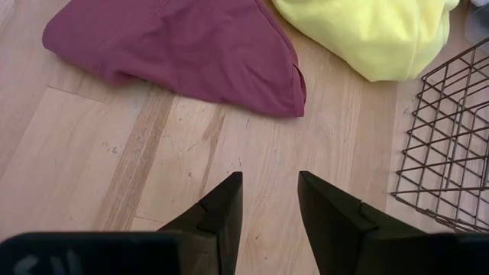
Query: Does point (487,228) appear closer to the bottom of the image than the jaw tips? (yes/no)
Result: Yes.
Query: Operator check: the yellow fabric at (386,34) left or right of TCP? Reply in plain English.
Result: To bring the tool in line with the yellow fabric at (386,34), nudge it right.
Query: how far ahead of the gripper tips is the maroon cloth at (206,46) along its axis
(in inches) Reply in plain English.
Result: Looking down the gripper's axis, the fingertips are behind the maroon cloth at (206,46) by 5.1 in.
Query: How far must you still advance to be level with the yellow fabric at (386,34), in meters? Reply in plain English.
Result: Ignoring sideways offset, the yellow fabric at (386,34) is ahead of the fingertips along the tool axis by 0.153 m.
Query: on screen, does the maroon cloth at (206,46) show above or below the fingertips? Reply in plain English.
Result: The maroon cloth at (206,46) appears above the fingertips in the picture.
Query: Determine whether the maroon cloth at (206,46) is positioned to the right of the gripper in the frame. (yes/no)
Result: No.
